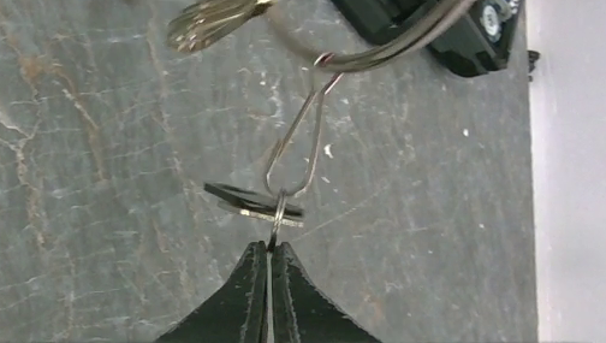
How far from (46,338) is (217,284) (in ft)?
0.34

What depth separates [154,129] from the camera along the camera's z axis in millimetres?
303

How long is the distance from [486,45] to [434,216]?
0.516 feet

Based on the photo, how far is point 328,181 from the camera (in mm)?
399

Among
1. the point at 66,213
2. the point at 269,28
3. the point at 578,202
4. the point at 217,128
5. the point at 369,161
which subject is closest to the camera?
the point at 66,213

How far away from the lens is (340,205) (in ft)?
1.33

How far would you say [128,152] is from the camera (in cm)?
29.1

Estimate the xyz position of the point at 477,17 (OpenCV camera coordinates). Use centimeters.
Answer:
(14.9, -13.1, 45.7)

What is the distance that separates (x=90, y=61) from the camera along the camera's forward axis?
281mm

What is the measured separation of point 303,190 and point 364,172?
74 millimetres

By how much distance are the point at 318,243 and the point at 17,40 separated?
235 millimetres

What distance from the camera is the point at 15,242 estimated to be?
0.25m

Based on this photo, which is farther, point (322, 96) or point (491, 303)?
point (491, 303)

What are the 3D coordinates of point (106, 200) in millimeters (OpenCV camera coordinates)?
(-108, 16, 279)

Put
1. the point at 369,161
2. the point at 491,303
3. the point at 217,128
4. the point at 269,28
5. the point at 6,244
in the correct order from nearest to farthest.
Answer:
the point at 6,244 < the point at 217,128 < the point at 269,28 < the point at 369,161 < the point at 491,303

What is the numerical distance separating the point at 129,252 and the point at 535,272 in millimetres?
510

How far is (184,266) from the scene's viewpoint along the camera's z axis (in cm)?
30.8

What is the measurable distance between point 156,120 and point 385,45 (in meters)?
0.20

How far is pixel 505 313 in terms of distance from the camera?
0.57 meters

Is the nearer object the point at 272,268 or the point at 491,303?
the point at 272,268

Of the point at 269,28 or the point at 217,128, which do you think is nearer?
the point at 217,128

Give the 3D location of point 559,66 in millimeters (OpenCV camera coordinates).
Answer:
(314, -128, 658)

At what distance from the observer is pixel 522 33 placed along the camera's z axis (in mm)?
648
